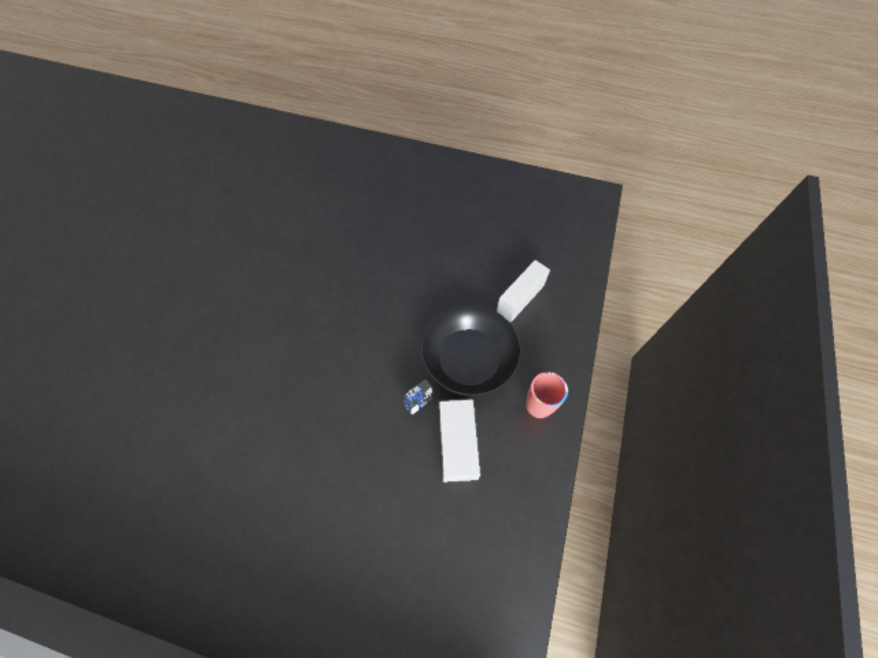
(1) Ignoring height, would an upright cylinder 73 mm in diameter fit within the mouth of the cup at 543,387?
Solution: no
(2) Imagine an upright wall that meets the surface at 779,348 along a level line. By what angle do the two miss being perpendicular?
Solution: 90 deg
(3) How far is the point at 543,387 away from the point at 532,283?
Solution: 184 mm
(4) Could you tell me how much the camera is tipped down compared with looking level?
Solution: 63 deg
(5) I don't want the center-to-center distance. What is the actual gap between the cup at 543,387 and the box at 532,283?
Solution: 132 mm
